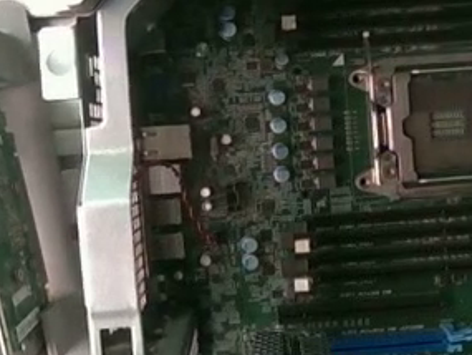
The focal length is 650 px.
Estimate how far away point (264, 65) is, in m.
0.353
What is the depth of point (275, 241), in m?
0.355
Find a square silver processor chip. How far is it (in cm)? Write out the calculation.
Location: (447, 125)
Edge pixels: (440, 55), (451, 195)
Size in the image = √((451 − 440)² + (195 − 55)²) = 140 px
Real size ≈ 7.6 cm
Distance from the camera = focal length × real size ÷ size in the image = 650 × 7.6 ÷ 140 = 35.3 cm
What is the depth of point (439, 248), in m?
0.353
